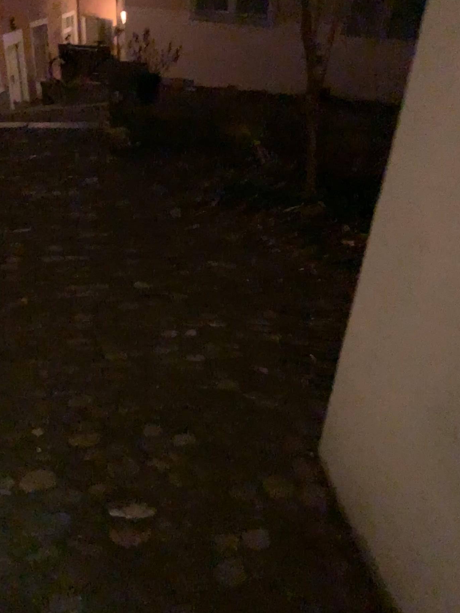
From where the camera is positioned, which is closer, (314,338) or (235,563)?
(235,563)

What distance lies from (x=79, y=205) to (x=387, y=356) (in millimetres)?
3063

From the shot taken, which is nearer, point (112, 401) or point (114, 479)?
point (114, 479)

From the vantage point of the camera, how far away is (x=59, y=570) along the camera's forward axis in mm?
1337

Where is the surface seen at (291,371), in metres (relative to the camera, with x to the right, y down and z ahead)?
(0.25, 0.27, 2.21)

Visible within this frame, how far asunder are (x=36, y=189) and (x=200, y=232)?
1439mm

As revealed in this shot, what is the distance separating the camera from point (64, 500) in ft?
5.00

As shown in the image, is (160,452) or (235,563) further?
(160,452)

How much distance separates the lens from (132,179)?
4511 millimetres

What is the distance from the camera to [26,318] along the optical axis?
2380 millimetres

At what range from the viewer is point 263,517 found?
5.04ft

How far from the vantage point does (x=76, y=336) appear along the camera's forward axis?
229cm

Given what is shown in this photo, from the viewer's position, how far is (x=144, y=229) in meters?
3.49

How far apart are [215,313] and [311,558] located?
1339 mm

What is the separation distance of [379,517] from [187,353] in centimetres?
112

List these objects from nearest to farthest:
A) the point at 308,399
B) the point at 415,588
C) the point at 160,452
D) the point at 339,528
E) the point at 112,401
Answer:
the point at 415,588
the point at 339,528
the point at 160,452
the point at 112,401
the point at 308,399

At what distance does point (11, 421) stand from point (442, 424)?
1.36m

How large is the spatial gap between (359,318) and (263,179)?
326 centimetres

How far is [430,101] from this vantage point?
3.38 ft

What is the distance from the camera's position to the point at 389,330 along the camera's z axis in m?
1.23

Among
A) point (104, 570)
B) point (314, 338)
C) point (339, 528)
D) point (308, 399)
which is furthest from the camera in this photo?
point (314, 338)

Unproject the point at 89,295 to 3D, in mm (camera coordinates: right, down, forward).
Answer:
(-684, -53, 2616)

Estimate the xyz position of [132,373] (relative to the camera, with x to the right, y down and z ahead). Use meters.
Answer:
(-0.38, 0.26, 2.08)
